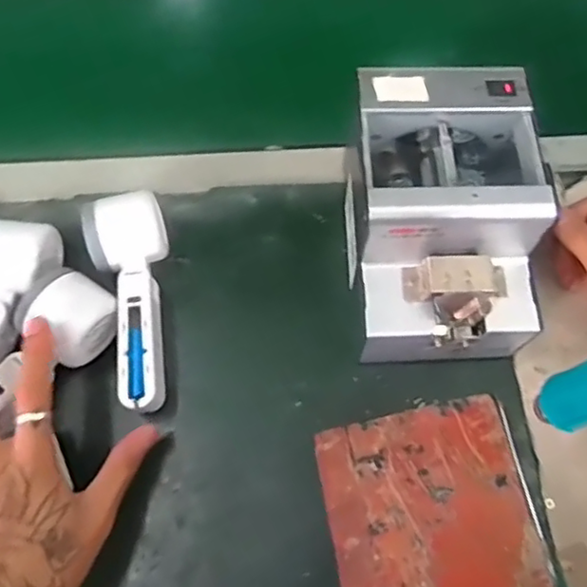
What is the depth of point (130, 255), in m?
0.449
